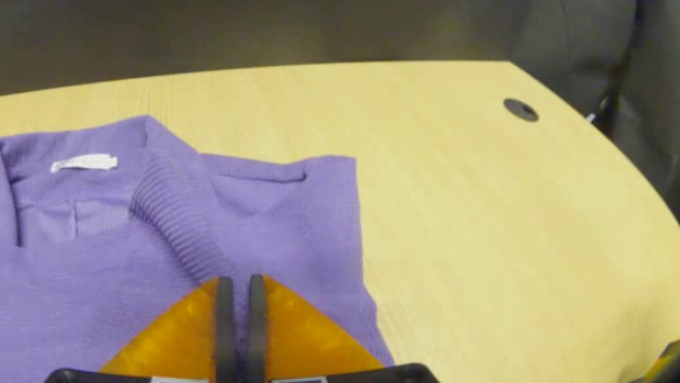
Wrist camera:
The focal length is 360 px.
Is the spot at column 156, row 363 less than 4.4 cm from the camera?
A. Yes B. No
B
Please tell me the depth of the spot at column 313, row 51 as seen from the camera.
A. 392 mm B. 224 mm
A
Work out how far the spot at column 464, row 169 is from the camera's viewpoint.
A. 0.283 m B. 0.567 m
A
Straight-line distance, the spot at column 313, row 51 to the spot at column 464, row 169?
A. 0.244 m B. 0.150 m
A
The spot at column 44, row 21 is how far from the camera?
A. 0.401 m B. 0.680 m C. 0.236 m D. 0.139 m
C
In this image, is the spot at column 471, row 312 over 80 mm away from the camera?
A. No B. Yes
B
